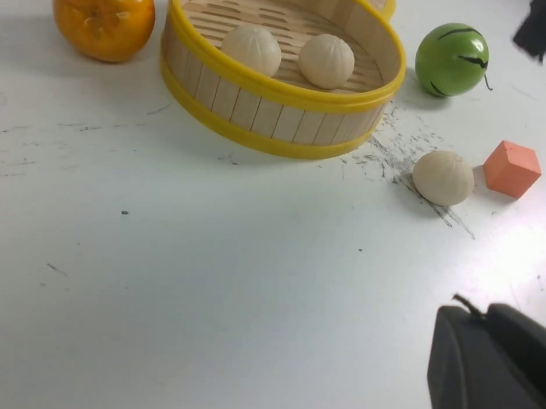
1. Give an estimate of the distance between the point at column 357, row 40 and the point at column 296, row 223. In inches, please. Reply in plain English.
Straight-line distance, the point at column 357, row 40 to the point at column 296, row 223: 10.1 inches.
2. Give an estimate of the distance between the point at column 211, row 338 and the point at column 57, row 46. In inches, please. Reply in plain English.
Straight-line distance, the point at column 211, row 338 to the point at column 57, row 46: 11.8 inches.
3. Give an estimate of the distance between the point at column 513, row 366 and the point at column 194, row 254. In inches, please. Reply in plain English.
Straight-line distance, the point at column 513, row 366 to the point at column 194, row 254: 11.2 inches.
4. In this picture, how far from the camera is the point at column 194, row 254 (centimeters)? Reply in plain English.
The point at column 194, row 254 lies at roughly 36.0 centimeters from the camera.
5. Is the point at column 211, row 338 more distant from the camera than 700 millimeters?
No
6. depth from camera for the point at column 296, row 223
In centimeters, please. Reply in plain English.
From where the picture was taken, the point at column 296, row 223 is about 40.6 centimeters away.
